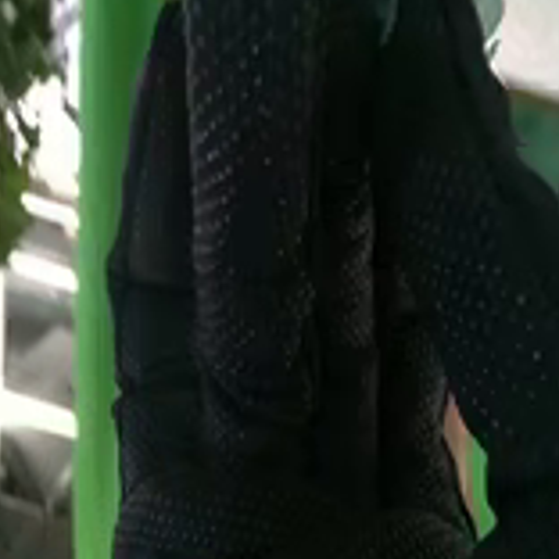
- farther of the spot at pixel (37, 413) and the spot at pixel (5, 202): the spot at pixel (37, 413)
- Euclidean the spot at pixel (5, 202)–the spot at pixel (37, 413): 4.4 feet
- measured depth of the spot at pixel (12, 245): 8.8 feet
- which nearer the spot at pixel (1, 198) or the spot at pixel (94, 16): the spot at pixel (94, 16)
